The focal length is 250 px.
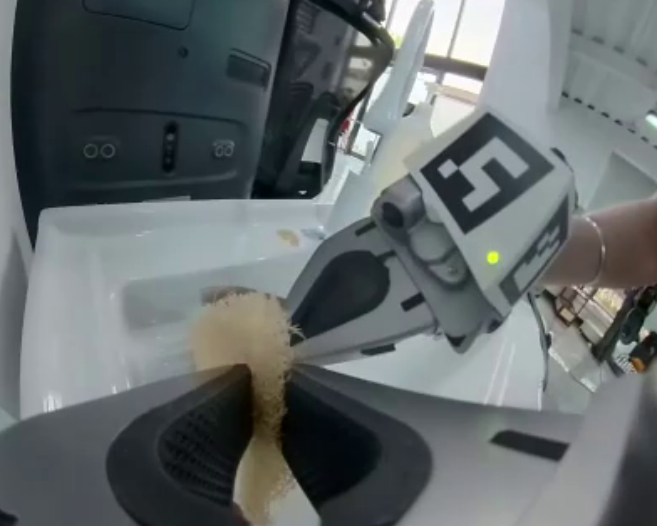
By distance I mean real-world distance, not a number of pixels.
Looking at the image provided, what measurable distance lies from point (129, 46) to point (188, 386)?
40.7 centimetres

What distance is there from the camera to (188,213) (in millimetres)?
281

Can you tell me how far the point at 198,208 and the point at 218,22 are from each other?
0.314m

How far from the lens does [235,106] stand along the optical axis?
0.400 meters

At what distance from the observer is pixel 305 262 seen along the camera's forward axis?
358 millimetres

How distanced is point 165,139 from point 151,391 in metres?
0.403

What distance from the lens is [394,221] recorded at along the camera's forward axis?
156 millimetres

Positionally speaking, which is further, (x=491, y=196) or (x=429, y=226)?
(x=429, y=226)

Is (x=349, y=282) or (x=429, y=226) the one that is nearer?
(x=429, y=226)

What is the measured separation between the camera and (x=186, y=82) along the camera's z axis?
0.293m

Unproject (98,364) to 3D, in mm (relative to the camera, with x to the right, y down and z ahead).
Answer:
(-145, 72, 116)

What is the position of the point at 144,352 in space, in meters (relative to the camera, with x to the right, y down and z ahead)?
(-0.162, 0.087, 0.185)

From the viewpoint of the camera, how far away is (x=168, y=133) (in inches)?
12.44

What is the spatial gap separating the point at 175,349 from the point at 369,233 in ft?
0.660

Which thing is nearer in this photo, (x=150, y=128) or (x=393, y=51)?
(x=150, y=128)

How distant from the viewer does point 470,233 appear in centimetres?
11.6

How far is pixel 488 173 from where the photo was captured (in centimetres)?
11.6

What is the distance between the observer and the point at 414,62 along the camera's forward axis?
19.5 cm

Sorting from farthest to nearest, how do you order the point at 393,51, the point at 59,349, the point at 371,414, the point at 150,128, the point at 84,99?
the point at 393,51
the point at 150,128
the point at 84,99
the point at 59,349
the point at 371,414

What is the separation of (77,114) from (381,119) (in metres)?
0.372

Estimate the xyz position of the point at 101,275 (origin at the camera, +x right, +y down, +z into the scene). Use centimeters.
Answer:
(-19.9, 1.5, 16.7)

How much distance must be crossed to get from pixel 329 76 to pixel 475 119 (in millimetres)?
765

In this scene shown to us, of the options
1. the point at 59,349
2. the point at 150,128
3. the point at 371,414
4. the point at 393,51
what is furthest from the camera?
the point at 393,51
